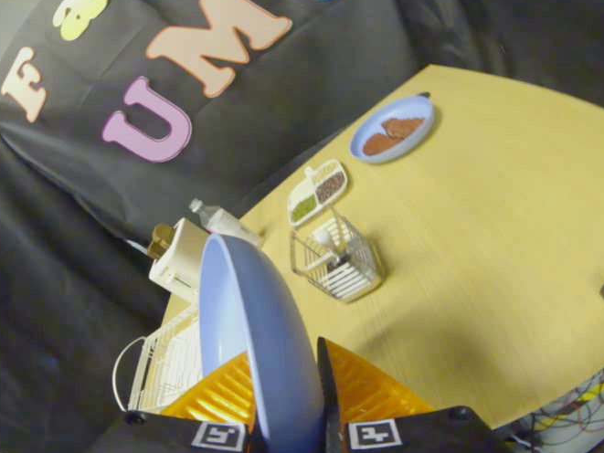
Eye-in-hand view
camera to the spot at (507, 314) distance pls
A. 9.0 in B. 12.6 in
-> A.
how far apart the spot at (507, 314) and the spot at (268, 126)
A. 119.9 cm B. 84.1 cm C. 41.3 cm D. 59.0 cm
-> B.
